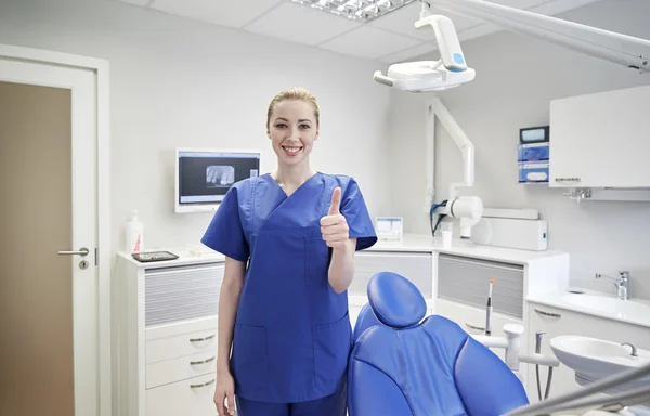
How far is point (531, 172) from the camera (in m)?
2.715
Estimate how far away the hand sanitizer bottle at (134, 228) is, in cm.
253.7
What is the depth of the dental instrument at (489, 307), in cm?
161.4
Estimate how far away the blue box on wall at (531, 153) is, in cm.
271.5
